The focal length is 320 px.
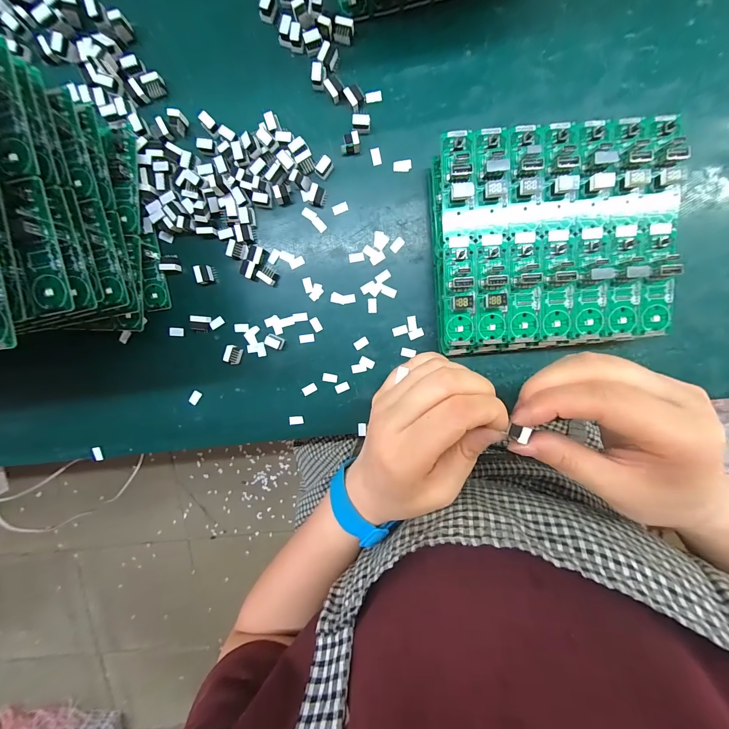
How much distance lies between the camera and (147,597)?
1101mm

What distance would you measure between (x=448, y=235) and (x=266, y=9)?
20.1 centimetres

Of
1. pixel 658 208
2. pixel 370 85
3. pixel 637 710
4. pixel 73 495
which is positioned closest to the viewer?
pixel 637 710

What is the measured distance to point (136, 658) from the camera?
3.714ft

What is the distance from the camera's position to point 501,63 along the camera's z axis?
0.226m

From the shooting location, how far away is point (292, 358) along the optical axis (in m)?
0.260

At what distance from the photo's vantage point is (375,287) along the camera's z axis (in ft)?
0.821

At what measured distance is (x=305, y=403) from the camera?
0.868ft

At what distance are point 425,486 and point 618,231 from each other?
207 millimetres

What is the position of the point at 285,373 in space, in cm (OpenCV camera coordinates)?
(-6.5, 0.8, 26.3)

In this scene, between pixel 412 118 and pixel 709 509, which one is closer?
pixel 709 509

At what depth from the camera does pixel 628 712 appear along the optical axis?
13.4cm

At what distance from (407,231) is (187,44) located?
0.696 feet

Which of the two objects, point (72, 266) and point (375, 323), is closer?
point (72, 266)

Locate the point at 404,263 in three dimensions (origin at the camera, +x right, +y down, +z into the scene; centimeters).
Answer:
(3.1, -7.8, 24.7)

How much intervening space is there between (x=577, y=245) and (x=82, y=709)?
6.359ft

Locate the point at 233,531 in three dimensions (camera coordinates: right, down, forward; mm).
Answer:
(-441, 558, 1072)

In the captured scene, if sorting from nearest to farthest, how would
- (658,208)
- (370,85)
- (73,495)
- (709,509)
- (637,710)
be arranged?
1. (637,710)
2. (709,509)
3. (658,208)
4. (370,85)
5. (73,495)

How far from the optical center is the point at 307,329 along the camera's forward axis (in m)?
0.256

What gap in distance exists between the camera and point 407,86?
0.760 ft

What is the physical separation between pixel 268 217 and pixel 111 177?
4.12 inches

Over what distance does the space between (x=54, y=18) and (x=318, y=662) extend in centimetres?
45.3
